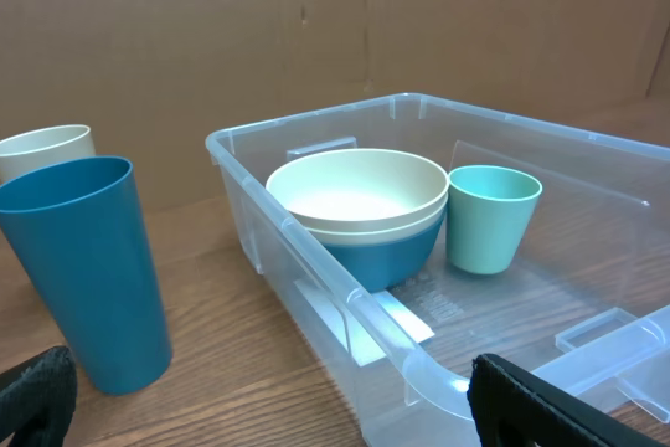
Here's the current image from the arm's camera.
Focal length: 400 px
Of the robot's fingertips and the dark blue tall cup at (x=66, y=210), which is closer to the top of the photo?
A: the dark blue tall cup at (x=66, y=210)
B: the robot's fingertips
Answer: A
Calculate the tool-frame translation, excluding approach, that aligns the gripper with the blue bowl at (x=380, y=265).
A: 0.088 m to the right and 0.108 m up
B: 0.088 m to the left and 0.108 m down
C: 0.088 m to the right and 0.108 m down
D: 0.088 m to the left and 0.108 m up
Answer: C
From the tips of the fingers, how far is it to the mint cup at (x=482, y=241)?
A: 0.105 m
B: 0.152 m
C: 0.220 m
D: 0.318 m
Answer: D
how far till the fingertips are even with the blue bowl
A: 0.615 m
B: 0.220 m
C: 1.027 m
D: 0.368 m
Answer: B
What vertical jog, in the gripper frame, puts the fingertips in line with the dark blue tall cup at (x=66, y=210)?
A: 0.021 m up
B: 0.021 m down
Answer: B
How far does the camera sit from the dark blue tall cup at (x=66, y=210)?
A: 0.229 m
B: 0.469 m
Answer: A
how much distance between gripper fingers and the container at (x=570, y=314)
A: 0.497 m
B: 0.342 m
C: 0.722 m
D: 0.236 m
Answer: B
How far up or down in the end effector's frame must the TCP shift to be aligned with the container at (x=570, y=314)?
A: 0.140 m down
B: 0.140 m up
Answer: A
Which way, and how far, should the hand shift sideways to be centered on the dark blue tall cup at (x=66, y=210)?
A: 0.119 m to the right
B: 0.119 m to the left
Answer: B
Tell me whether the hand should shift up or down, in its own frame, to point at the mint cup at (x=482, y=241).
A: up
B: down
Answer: B
